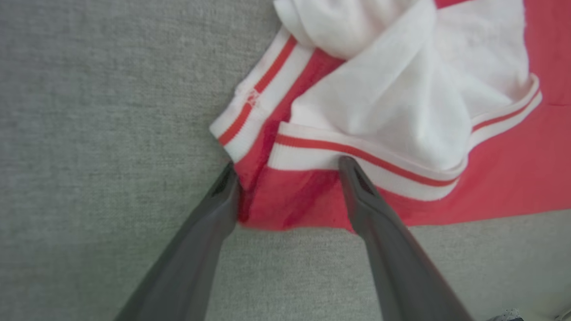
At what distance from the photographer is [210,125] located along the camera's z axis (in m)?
0.087

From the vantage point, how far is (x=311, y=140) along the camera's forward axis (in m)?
0.091

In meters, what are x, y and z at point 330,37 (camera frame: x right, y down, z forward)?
(0.016, -0.043, 0.080)

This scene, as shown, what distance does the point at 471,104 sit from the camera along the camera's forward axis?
0.337 ft

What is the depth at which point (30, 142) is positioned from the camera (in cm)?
7.2

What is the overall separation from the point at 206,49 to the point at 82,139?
0.169 ft

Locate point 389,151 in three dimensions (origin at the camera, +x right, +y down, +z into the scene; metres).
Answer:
(0.041, -0.004, 0.092)

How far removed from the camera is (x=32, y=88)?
6.9 centimetres

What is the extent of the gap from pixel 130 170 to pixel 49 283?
5.4 centimetres

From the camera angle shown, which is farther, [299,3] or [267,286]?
[267,286]

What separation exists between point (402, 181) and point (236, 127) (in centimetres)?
6.8

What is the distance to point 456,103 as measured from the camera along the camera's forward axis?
8.3 centimetres

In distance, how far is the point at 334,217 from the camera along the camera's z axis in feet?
0.368

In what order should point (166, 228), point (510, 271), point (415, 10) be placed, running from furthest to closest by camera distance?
point (510, 271) → point (166, 228) → point (415, 10)

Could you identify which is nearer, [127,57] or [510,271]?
[127,57]

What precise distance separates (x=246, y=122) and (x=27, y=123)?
70mm

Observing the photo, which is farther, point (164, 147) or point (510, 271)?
point (510, 271)

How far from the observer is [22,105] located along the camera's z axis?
0.069 m

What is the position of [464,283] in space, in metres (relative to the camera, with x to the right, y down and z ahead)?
(0.126, 0.086, 0.167)

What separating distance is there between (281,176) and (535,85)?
0.128m

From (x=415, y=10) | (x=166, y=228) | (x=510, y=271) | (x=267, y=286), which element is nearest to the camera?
(x=415, y=10)

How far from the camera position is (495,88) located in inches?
4.08
